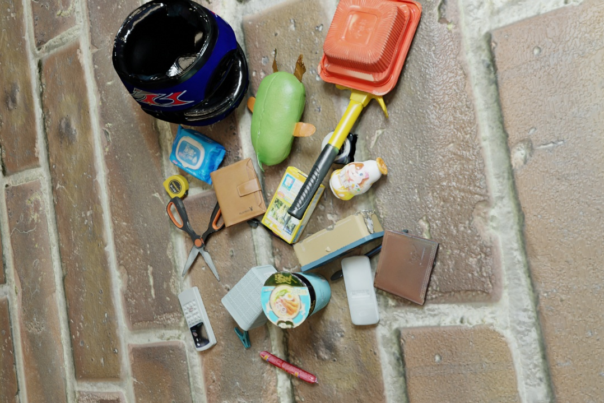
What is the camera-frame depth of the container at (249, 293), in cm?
109.6
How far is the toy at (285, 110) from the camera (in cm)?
105.9
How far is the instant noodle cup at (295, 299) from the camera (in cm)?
102.3
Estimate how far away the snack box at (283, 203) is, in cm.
108.0
